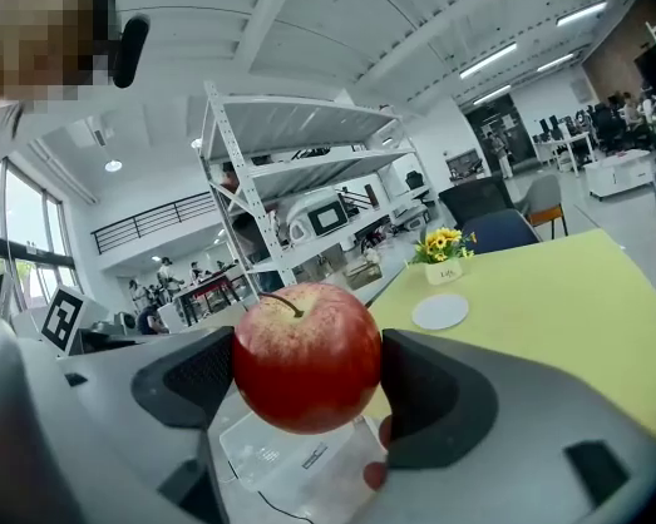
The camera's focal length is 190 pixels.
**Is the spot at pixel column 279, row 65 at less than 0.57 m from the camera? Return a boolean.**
False

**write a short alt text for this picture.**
a gripper holds a red apple in a busy workspace with white metal shelves and a yellow-green table.

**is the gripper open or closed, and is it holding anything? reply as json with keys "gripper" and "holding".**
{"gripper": "closed around an object", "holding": "apple"}

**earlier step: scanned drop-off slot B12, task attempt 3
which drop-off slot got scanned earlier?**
slot B12

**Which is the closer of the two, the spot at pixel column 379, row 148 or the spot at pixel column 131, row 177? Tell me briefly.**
The spot at pixel column 379, row 148 is the nearer one.

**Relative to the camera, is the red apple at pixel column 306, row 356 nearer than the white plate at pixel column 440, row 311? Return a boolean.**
True

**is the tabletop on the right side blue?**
no, it's a yellow-green color.

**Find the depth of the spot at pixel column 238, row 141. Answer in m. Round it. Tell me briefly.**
Maybe 1.0 m.

